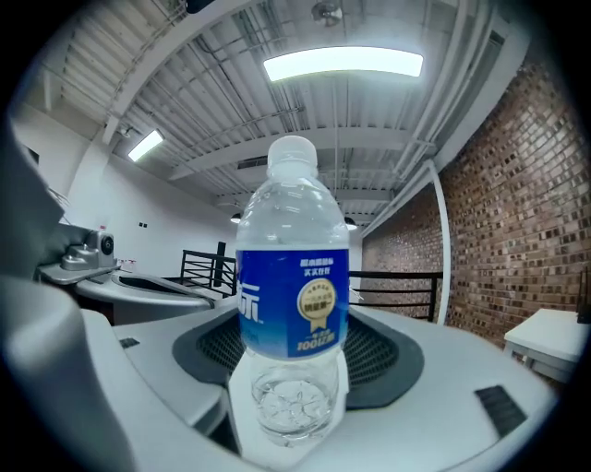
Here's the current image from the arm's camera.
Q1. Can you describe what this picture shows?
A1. A clear plastic bottle with a blue label stands in front of the camera in a large room with a brick wall, white ceiling beams and black railings.

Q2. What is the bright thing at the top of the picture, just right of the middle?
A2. A ceiling light

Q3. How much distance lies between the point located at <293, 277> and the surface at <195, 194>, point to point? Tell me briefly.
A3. Estimated: 4.54 meters.

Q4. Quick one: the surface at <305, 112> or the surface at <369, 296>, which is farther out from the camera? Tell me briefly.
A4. My answer is the surface at <369, 296>.

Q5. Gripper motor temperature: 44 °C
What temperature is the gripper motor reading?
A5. 44 °C

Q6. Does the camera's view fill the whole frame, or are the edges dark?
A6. The corners are dark, as in a round fisheye view.

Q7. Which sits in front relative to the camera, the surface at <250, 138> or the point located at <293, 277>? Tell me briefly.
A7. It looks like the point located at <293, 277> is nearer.

